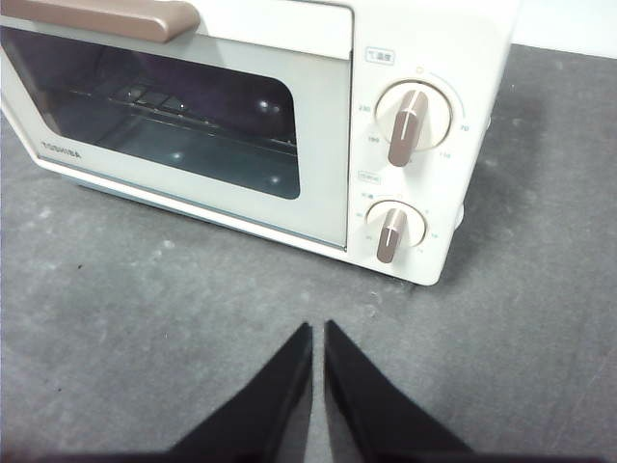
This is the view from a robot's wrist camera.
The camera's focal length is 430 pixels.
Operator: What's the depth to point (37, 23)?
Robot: Around 27.1 cm
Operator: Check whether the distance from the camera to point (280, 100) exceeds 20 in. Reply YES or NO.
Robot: NO
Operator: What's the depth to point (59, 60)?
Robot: Around 29.4 cm
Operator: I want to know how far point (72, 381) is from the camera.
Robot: Around 28.1 cm
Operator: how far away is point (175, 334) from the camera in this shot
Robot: Around 30.3 cm
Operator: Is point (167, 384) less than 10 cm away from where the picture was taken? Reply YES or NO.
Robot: NO
